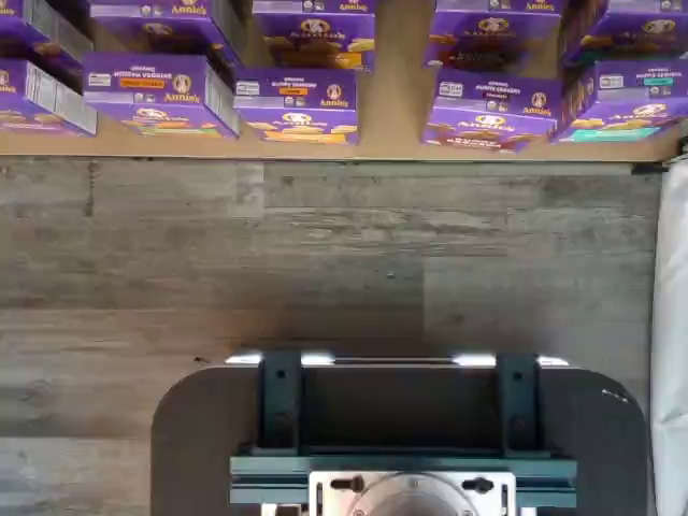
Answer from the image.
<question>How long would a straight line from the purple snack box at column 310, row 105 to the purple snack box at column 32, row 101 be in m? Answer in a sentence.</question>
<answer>The vector from the purple snack box at column 310, row 105 to the purple snack box at column 32, row 101 has a length of 0.326m.</answer>
